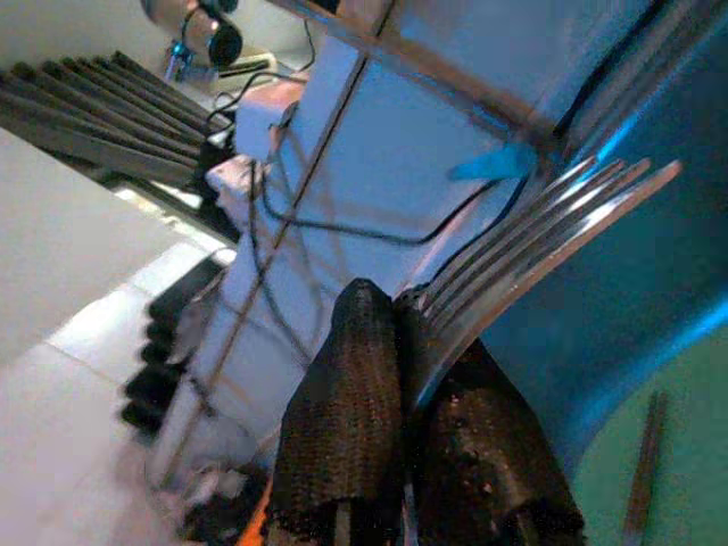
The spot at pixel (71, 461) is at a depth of 34.6 in.
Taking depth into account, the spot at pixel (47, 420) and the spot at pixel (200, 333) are 21.5 in apart.
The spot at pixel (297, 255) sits 21.9 in from the camera.
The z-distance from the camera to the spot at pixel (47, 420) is 35.8 in.
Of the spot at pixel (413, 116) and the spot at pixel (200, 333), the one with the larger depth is the spot at pixel (200, 333).
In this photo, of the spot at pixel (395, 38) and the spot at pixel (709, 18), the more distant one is the spot at pixel (395, 38).
